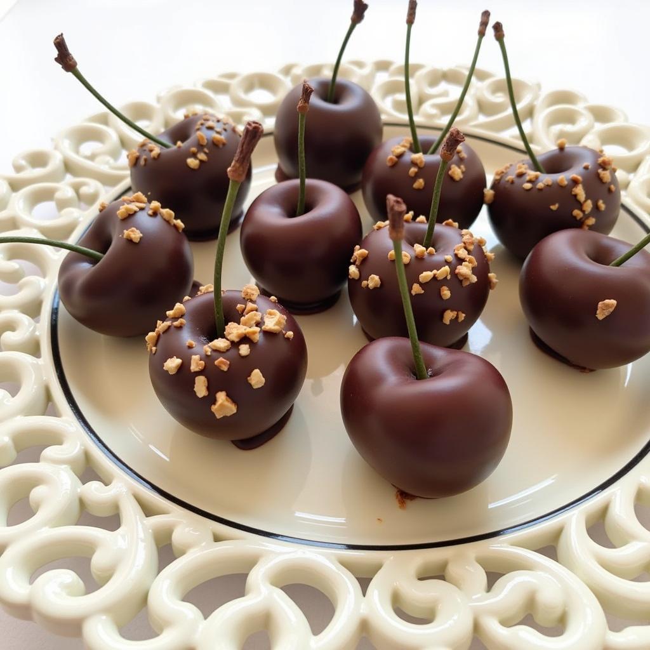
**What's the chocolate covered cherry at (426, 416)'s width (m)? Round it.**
About 0.03 m.

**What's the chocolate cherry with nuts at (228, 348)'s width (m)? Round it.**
About 0.03 m.

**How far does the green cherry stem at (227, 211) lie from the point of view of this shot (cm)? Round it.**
I'd estimate 17 cm.

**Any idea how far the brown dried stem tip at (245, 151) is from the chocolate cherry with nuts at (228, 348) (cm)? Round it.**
It's about 3 cm.

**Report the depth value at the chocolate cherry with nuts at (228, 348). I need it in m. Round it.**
Estimated at 0.18 m.

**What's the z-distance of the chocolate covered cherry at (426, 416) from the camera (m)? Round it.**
Close to 0.17 m.

